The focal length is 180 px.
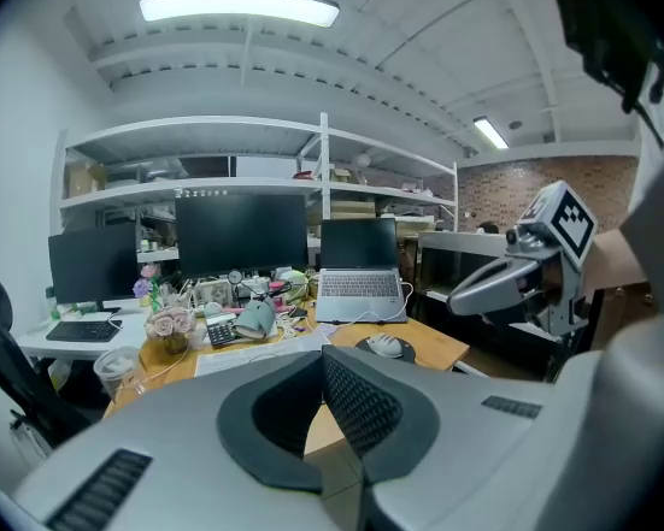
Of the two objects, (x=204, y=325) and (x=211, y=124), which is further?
(x=211, y=124)

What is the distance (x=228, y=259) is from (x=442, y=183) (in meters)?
4.62

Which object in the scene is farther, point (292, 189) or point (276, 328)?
point (292, 189)

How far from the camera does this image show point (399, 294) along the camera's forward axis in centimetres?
72.6

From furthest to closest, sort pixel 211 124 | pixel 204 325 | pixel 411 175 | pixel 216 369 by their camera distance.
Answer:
1. pixel 411 175
2. pixel 211 124
3. pixel 204 325
4. pixel 216 369

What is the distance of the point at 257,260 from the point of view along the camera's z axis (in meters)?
0.79

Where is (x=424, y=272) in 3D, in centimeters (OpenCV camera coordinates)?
(49.0, 3.9, 90.8)

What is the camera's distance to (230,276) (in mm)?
678

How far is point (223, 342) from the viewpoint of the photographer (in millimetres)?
502

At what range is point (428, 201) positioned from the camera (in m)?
1.85

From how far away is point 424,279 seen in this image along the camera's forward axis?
921 mm

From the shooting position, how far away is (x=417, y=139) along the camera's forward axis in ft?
7.74

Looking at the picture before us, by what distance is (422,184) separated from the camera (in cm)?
247.6

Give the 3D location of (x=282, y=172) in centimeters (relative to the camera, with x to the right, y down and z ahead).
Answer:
(-102.3, -196.6, 346.9)

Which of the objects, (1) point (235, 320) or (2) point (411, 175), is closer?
(1) point (235, 320)

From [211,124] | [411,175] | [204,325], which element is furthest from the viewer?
[411,175]

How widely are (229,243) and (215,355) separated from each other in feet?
1.57

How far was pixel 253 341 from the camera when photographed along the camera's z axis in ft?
1.81

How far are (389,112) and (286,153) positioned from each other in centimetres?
170.9

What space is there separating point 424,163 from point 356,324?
1907 millimetres

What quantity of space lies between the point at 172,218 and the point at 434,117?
12.712 ft

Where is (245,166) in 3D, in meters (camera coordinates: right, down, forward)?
(-1.814, -2.104, 3.285)

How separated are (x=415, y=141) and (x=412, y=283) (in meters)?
2.58
